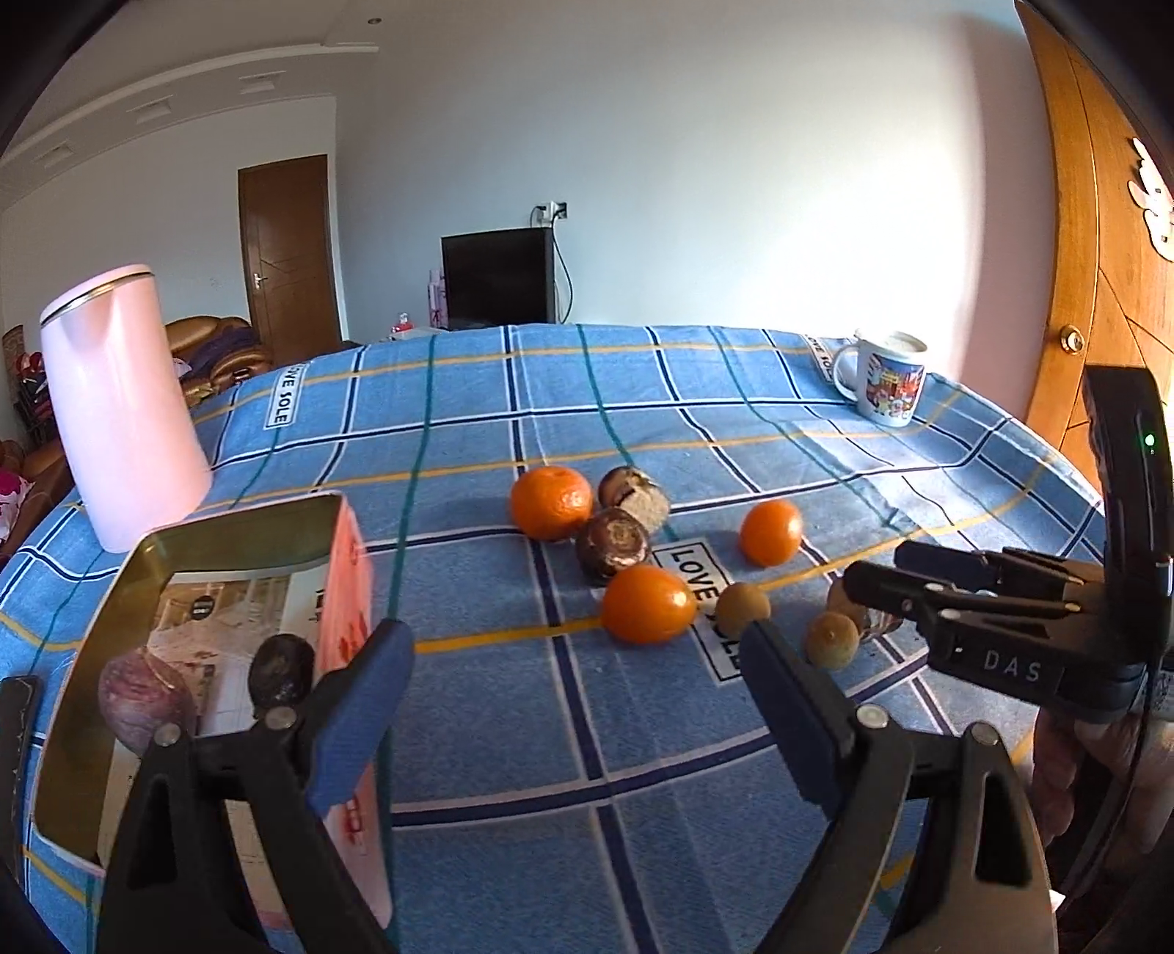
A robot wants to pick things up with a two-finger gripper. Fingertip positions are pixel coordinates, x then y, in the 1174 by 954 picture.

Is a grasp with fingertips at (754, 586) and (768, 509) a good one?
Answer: Yes

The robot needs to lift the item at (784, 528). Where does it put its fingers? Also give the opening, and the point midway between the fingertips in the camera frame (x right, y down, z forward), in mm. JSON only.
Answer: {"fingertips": [[704, 534], [825, 544]], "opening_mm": 76, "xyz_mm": [110, 21, 238]}

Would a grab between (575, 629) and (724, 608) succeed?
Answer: No

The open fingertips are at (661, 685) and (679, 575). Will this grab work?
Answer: Yes

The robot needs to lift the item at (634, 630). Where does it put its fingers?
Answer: [[566, 658], [694, 575]]

